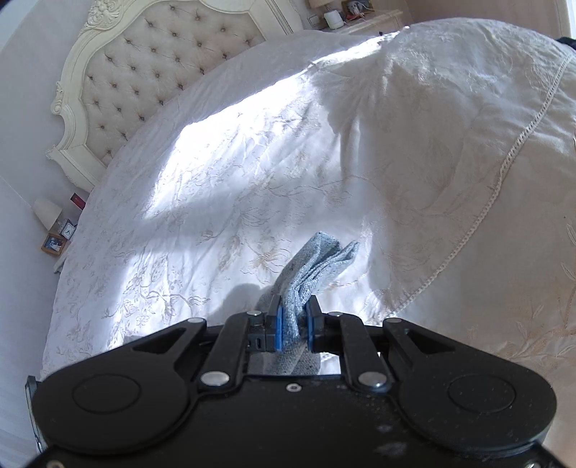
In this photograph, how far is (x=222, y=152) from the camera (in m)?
0.69

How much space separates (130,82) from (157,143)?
61.9cm

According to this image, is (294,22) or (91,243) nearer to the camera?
(91,243)

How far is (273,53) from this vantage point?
3.407 ft

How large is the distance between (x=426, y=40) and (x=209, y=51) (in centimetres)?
149.7

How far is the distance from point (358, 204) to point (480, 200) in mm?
175

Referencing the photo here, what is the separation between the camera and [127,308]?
482mm

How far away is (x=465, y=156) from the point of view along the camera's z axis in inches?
9.33

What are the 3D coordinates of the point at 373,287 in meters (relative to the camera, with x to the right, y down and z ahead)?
(0.087, 0.055, 0.287)

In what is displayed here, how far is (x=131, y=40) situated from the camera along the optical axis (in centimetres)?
106.1

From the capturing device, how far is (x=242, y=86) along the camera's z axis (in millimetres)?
1013

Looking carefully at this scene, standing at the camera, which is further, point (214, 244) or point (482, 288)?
point (214, 244)

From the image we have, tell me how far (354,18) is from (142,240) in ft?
5.65

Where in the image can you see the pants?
(313, 266)

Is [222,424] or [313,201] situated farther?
[313,201]

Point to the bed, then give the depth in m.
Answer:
(252, 162), 0.560 m

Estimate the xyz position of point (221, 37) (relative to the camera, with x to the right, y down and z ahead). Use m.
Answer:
(-0.459, -1.239, 1.278)

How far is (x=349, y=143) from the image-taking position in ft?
1.37

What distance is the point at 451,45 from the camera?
268mm
